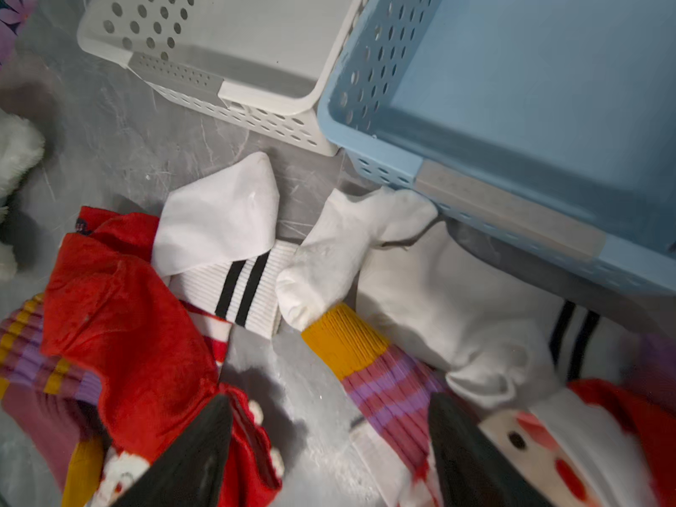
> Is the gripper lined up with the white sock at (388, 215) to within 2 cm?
No
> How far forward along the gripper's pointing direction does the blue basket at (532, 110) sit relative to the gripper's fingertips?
16.6 cm forward.
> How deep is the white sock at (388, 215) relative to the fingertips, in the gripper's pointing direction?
Something like 12.3 cm.
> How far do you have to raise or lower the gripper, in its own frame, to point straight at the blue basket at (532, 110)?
It's 7.9 cm up.
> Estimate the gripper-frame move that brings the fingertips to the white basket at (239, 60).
It's 8.2 cm left, 11.6 cm up and 25.7 cm forward.
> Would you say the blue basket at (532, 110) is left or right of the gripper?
Right, that's it.
